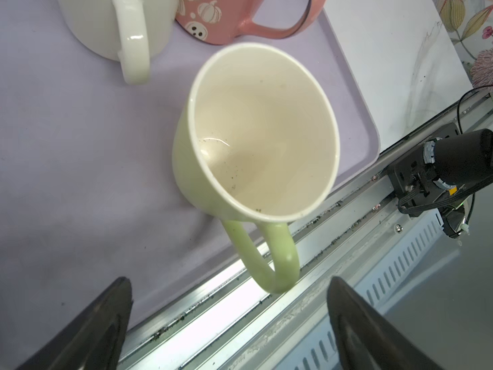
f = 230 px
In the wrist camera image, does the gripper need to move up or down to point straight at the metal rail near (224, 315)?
down

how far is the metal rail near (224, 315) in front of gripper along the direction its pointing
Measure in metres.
0.051

